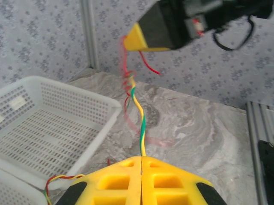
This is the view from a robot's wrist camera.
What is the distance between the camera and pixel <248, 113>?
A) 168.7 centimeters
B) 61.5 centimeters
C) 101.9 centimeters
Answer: B) 61.5 centimeters
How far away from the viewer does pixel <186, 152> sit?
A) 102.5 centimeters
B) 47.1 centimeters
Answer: B) 47.1 centimeters
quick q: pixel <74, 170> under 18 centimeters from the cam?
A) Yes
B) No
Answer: B) No
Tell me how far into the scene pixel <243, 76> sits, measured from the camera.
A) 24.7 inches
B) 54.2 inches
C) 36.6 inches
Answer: A) 24.7 inches
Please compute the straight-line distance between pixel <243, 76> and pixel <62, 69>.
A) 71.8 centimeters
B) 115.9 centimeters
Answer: A) 71.8 centimeters
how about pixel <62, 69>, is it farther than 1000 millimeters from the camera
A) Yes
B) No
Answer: B) No
